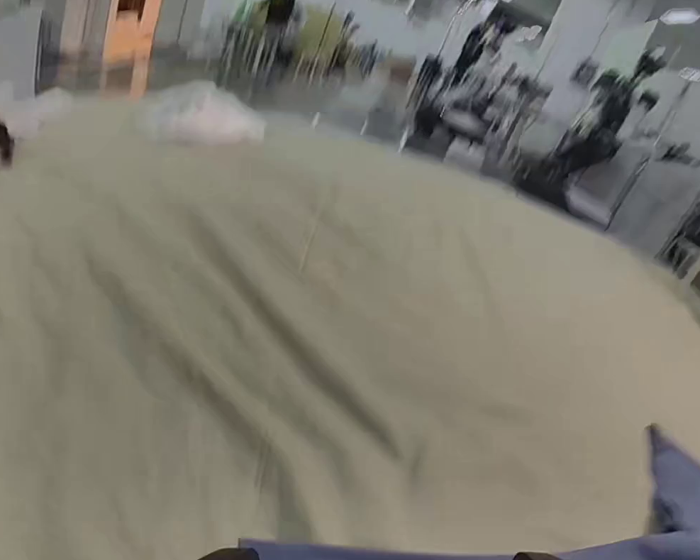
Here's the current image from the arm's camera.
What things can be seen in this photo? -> A large greenish-beige sheet, a blue piece of fabric, pale crumpled things, and a blurry room with dark equipment and an orange door-like panel.
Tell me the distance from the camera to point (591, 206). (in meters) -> 2.37m
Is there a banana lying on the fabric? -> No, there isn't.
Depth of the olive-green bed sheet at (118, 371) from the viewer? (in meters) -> 0.22m
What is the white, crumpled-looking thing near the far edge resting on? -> It is resting on the large greenish-beige sheet.
